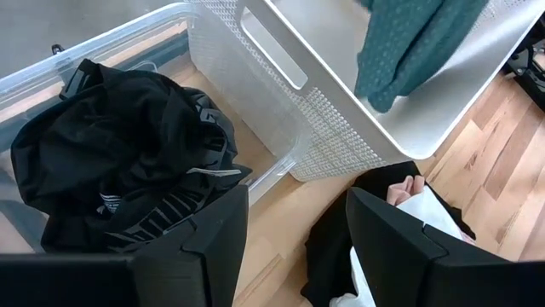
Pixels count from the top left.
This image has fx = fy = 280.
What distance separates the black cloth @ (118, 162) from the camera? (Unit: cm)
20.2 centimeters
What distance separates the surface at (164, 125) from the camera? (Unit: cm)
20.4 centimeters
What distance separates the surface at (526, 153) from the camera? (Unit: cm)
58.2 centimeters
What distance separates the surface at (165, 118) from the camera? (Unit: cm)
20.6 centimeters
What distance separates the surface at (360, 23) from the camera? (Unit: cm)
52.9 centimeters
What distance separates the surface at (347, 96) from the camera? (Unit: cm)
20.4 centimeters
